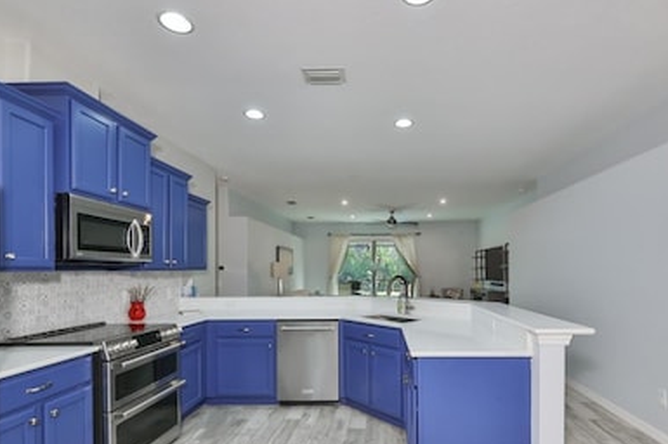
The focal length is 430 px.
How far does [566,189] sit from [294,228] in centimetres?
782

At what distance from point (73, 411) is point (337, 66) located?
2527 millimetres

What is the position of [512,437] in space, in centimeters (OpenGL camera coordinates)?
(99, -119, -227)

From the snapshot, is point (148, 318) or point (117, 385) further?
point (148, 318)

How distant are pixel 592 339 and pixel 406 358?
2409 millimetres

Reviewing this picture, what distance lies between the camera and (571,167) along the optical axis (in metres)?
4.98

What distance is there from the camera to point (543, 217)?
5.39 metres

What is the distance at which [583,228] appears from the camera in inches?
171

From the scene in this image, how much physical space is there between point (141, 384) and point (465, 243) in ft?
31.8

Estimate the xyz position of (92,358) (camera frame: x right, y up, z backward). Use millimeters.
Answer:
(-1414, -812, -2572)

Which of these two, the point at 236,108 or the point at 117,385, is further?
the point at 236,108

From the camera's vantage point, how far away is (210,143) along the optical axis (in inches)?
179

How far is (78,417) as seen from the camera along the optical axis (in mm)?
2437

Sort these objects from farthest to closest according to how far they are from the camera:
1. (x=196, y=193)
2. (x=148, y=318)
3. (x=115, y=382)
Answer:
1. (x=196, y=193)
2. (x=148, y=318)
3. (x=115, y=382)

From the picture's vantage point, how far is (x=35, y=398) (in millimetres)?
2151

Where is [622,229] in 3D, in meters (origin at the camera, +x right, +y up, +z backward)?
(2.53, -0.08, -3.64)

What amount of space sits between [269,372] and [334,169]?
2606 mm

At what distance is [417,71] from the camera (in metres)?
2.80

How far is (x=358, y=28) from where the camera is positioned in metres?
2.32

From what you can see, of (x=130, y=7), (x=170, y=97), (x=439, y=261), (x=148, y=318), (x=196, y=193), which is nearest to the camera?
(x=130, y=7)

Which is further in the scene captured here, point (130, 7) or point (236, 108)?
point (236, 108)

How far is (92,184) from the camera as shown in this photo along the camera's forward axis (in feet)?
9.46

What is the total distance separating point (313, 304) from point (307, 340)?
0.67 meters
